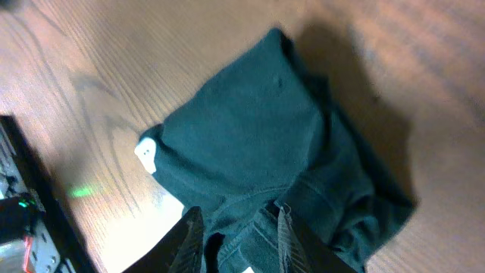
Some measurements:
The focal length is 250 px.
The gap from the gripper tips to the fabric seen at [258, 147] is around 0.079 metres.
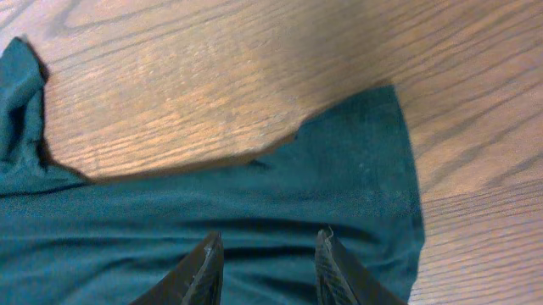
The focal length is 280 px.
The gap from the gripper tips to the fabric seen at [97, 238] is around 0.231 metres.
